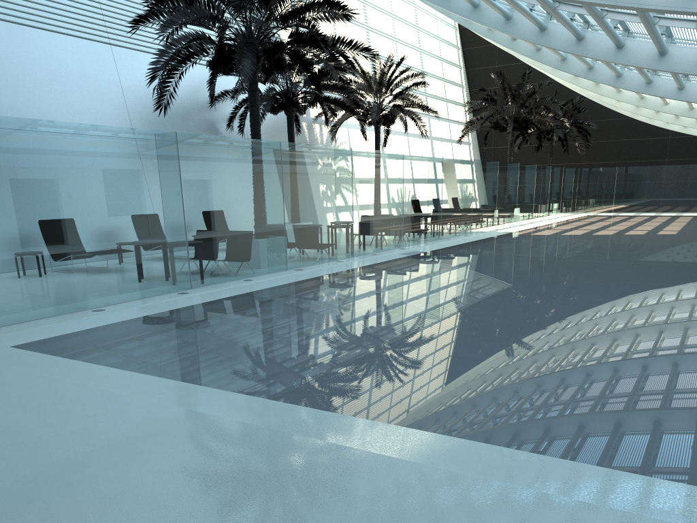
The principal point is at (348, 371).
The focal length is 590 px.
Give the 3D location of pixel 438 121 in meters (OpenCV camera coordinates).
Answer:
(5.28, -14.76, 34.99)

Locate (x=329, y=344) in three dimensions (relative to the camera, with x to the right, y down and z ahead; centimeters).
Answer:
(-22, -31, 681)

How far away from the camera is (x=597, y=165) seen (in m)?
36.9

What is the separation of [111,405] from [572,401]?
3.77 meters

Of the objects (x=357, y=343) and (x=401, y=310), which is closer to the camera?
(x=357, y=343)

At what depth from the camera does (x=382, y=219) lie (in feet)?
53.6

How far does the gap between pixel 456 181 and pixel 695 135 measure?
72.6ft

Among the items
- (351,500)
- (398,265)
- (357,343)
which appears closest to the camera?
(351,500)

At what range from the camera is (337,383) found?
5.45 m

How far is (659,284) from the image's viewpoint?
10.4 meters

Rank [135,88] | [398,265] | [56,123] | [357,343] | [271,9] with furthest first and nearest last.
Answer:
[135,88], [398,265], [271,9], [56,123], [357,343]

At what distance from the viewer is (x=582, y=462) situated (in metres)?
3.79

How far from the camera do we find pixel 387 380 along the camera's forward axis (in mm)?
5500

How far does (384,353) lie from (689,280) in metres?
7.37

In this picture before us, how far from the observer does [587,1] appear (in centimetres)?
881

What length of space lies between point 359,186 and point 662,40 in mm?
7179

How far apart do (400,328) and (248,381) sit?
103 inches

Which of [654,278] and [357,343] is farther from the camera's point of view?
[654,278]

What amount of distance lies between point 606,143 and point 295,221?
3070cm

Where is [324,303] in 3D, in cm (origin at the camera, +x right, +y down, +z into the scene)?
(-38, -108, 934)

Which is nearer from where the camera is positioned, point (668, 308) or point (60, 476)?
point (60, 476)

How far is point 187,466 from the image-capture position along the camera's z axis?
3749 millimetres

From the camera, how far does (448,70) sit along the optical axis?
121 ft
